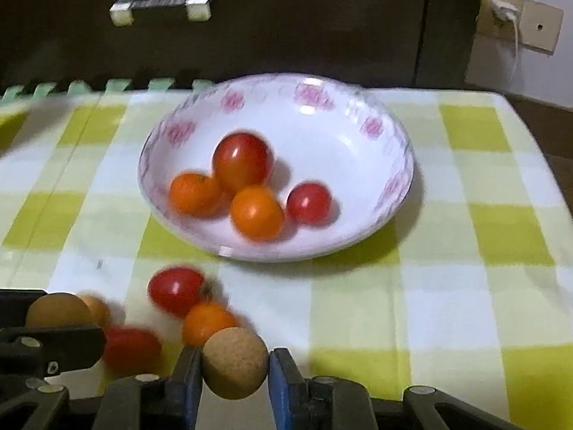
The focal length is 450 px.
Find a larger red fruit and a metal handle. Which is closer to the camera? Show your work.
Larger red fruit: at (243, 159), depth ~ 27.5 cm
Metal handle: at (197, 3), depth ~ 33.1 cm
Compare the depths: 27.5 < 33.1
Closer: larger red fruit
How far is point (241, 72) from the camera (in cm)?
39.6
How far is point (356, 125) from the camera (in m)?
0.318
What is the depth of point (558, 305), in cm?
22.5
